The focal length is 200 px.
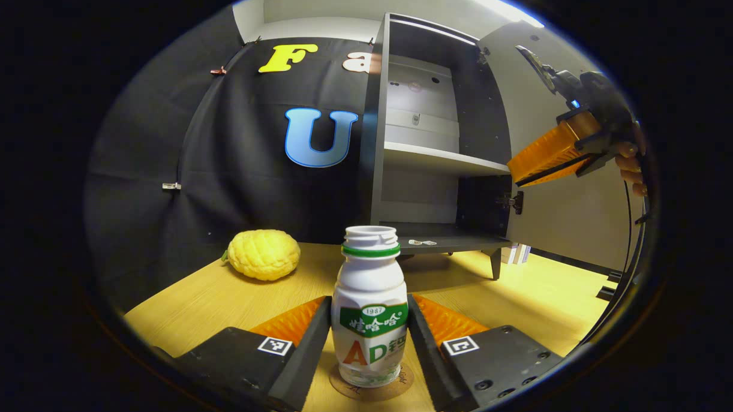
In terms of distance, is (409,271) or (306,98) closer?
(409,271)

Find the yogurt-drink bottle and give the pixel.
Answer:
(369, 312)

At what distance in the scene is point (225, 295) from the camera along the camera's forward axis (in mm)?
274

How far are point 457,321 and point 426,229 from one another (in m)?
0.45

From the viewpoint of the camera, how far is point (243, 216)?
2.245 feet

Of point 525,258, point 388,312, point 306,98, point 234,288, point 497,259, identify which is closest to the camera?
point 388,312

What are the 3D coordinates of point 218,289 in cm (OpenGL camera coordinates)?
(-32.1, -20.5, -28.5)

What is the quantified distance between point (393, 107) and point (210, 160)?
77.7 centimetres

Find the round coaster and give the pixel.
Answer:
[371,385]

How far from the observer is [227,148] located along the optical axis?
2.006 ft

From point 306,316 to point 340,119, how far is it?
779 millimetres

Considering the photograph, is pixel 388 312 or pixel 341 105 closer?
pixel 388 312

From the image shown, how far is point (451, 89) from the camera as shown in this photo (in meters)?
0.62

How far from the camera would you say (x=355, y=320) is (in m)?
0.10

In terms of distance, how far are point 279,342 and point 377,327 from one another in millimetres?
62

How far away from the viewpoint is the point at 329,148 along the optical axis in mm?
714

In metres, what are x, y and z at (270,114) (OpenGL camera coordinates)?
(-0.398, 0.431, -0.643)

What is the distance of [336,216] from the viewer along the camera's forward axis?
2.501 feet

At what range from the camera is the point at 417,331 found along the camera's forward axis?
0.299ft
